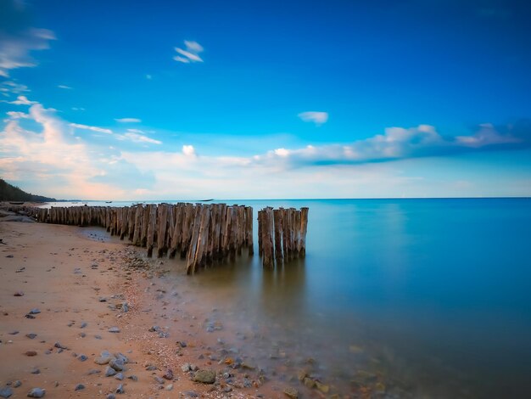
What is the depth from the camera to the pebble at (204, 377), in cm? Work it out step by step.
Edge pixels: (193, 374), (216, 378)
Physical span across the view ~ 27.1 cm
Span in pixels = sqrt((216 - 193)**2 + (378 - 374)**2) = 23 px
Focal length ~ 310 px
Depth = focal length * physical span / span in pixels = 310 * 27.1 / 23 = 365.3 cm
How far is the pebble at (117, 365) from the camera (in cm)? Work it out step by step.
Edge pixels: (108, 364), (124, 364)
Physical span across the view ~ 17.4 cm
Span in pixels = 124 - 108 = 16 px
Depth = focal length * physical span / span in pixels = 310 * 17.4 / 16 = 337.1 cm
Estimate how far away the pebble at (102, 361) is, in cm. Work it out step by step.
Edge pixels: (94, 360), (110, 360)
Physical span across the view ~ 17.6 cm
Span in pixels = 110 - 94 = 16 px
Depth = focal length * physical span / span in pixels = 310 * 17.6 / 16 = 341.0 cm
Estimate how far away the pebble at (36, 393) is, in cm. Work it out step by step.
Edge pixels: (27, 393), (45, 393)
Physical span across the view ~ 14.6 cm
Span in pixels = 45 - 27 = 18 px
Depth = focal length * physical span / span in pixels = 310 * 14.6 / 18 = 251.4 cm
